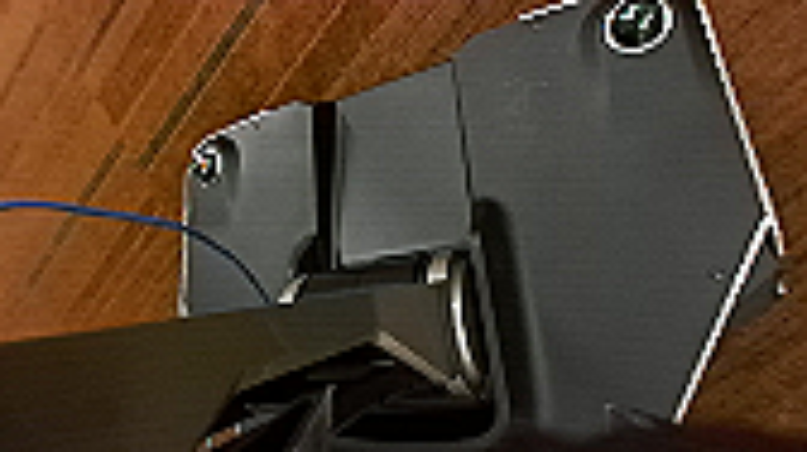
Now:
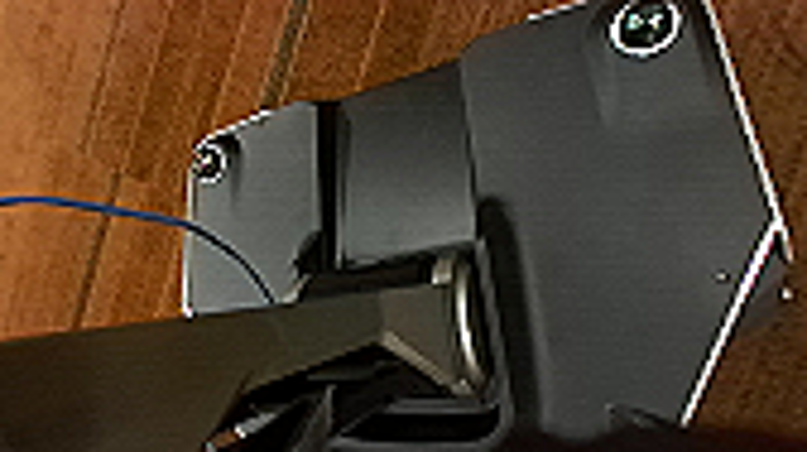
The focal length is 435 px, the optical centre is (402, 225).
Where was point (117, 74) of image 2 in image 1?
out of view
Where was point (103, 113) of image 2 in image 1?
out of view
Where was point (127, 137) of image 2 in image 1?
out of view
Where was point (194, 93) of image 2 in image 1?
out of view
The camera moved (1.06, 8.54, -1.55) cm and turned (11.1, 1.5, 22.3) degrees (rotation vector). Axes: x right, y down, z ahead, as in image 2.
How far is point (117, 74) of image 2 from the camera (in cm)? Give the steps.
In image 1: out of view, so can't triangulate
Depth ≈ 108.0 cm
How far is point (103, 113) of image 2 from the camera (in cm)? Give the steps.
In image 1: out of view, so can't triangulate
Depth ≈ 109.1 cm
